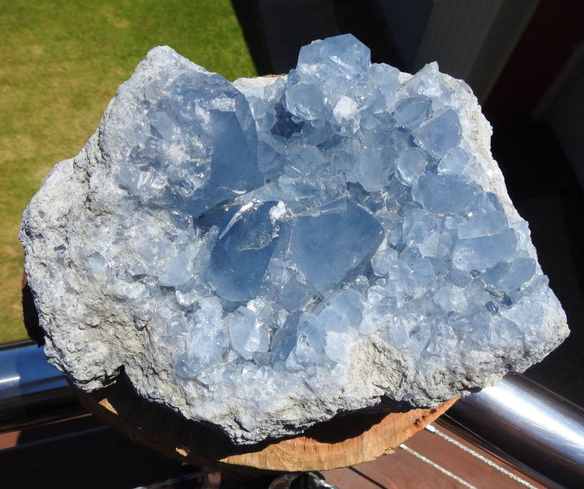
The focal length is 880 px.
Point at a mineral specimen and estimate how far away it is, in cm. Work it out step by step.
Location: (288, 246)
Edges: (20, 238), (535, 258)
Size in the image = √((535 - 20)² + (258 - 238)²) = 515 px
Real size ≈ 22.4 cm
Depth = focal length · real size / size in the image = 880 · 22.4 / 515 = 38.3 cm
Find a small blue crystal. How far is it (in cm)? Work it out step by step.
Location: (242, 252)
Edges: (226, 299), (262, 203)
Size in the image = √((262 - 226)² + (299 - 203)²) = 103 px
Real size ≈ 4.4 cm
Depth = focal length · real size / size in the image = 880 · 4.4 / 103 = 37.6 cm
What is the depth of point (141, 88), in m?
0.39
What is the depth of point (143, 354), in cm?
37.7
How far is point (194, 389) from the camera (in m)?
0.37
